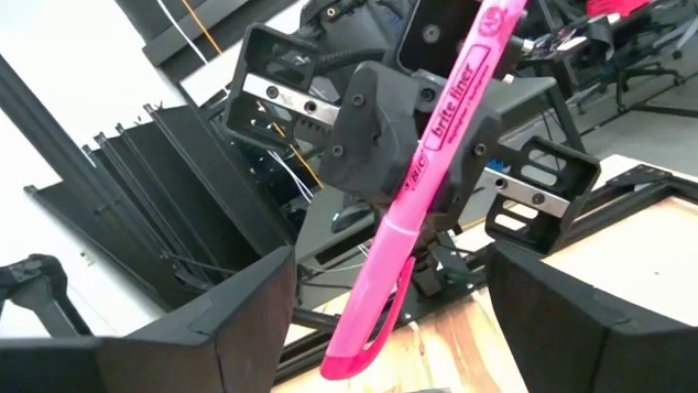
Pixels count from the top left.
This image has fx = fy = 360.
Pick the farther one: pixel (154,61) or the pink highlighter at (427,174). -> Pixel (154,61)
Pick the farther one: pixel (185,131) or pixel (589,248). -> Pixel (185,131)
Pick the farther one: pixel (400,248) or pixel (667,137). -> Pixel (667,137)
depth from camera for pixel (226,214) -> 2.59 m
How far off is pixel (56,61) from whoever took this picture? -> 2.64 m
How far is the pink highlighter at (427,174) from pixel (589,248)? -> 0.52 m
